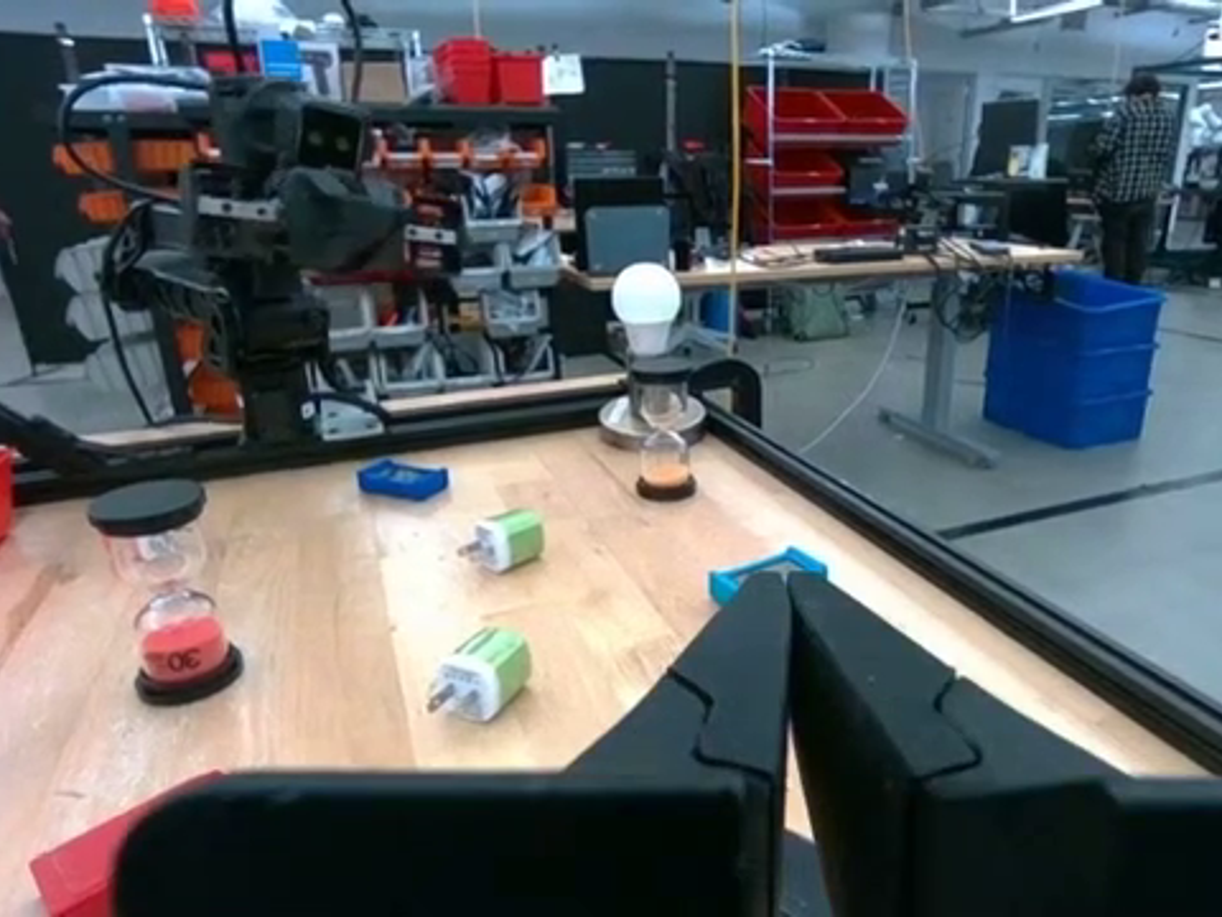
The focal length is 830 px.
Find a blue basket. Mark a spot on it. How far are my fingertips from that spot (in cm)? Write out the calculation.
Where the fingertips would meet: at (780, 604), depth: about 10.9 cm
Blue basket: at (1101, 314), depth: about 302.0 cm
Ahead = object depth - fingertip depth = 302.0 - 10.9 = 291.1 cm
Right of the fingertips: about 146.7 cm
Down from the fingertips: about -56.9 cm
Total distance = sqrt(ahead^2 + right^2 + down^2) = sqrt(291.1^2 + 146.7^2 + (-56.9)^2) = 330.9 cm
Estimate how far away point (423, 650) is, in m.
0.435
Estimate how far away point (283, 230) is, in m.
0.519
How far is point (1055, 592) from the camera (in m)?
2.196
